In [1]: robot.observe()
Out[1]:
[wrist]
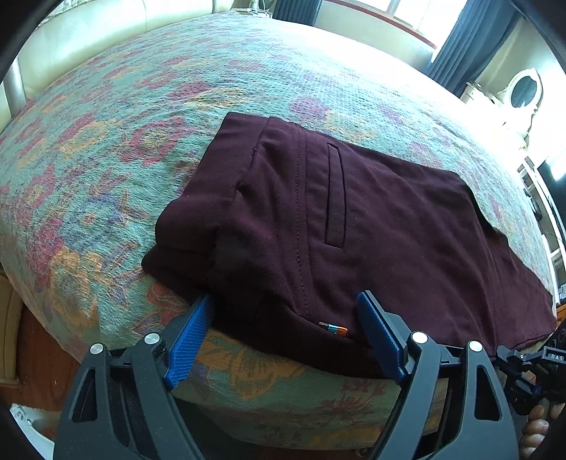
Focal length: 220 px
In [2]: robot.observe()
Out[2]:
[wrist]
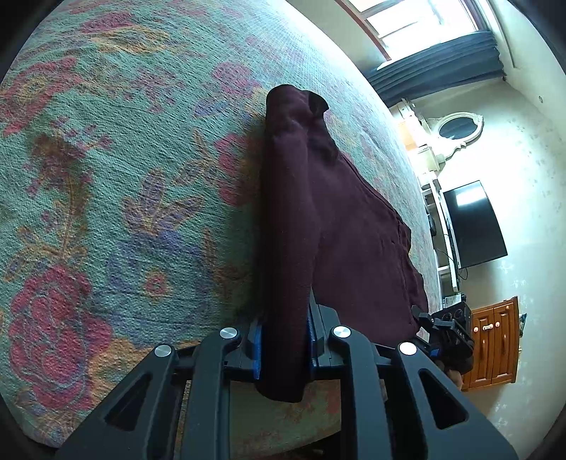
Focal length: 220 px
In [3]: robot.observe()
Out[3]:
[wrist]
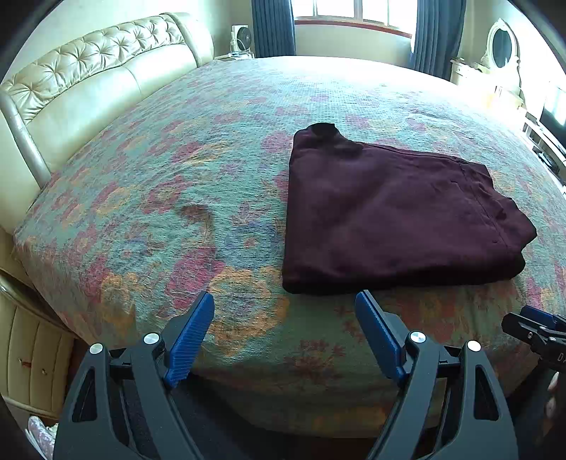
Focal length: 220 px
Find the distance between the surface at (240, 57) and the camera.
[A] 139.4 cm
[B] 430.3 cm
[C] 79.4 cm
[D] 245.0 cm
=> [A]
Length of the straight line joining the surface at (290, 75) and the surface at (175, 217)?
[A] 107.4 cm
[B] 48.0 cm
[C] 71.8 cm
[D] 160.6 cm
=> [C]
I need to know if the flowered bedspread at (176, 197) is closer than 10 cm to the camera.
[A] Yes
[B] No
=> [B]
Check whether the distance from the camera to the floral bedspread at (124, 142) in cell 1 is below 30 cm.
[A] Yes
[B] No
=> [A]
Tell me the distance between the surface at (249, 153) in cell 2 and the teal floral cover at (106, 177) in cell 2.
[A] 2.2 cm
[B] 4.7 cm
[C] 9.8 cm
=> [C]
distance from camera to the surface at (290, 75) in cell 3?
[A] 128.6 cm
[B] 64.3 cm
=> [B]
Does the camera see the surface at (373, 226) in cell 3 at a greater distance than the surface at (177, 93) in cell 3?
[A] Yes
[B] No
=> [B]
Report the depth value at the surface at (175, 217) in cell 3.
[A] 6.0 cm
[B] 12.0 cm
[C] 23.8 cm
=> [C]
